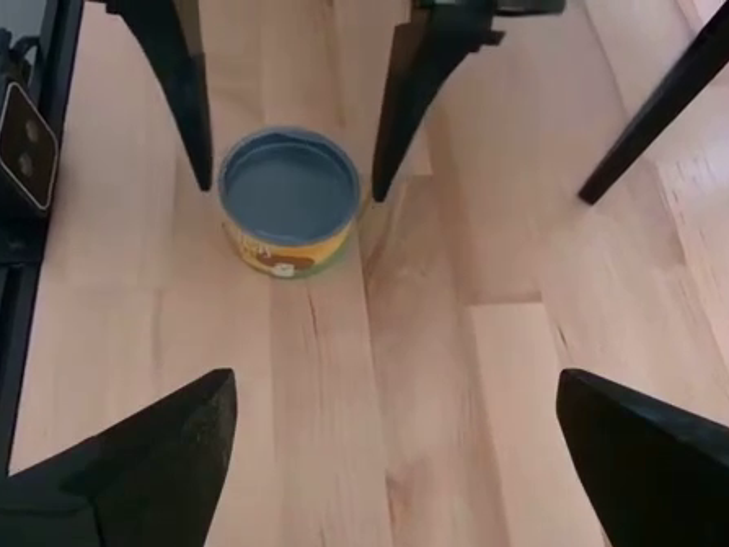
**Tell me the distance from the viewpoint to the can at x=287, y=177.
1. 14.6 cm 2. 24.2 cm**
2.

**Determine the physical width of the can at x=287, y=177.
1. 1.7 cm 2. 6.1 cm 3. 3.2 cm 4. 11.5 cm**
2.

